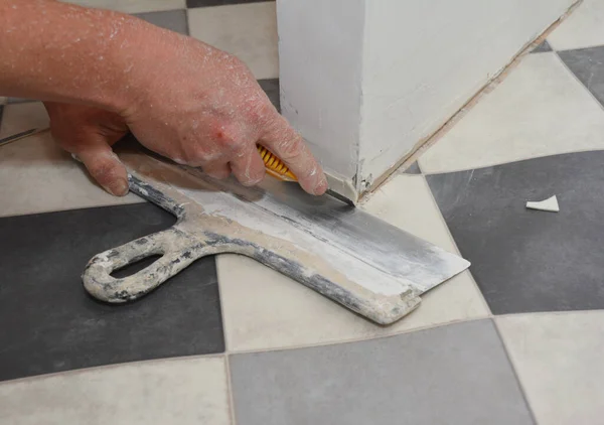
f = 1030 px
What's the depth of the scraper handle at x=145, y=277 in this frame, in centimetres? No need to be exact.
Approximately 72 centimetres

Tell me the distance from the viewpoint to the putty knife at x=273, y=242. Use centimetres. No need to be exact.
Approximately 76 centimetres

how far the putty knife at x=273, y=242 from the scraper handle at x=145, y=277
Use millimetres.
Approximately 99 millimetres

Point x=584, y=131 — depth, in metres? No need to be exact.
Approximately 0.87 metres

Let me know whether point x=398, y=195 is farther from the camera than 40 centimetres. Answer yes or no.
Yes

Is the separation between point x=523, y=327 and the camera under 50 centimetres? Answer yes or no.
No

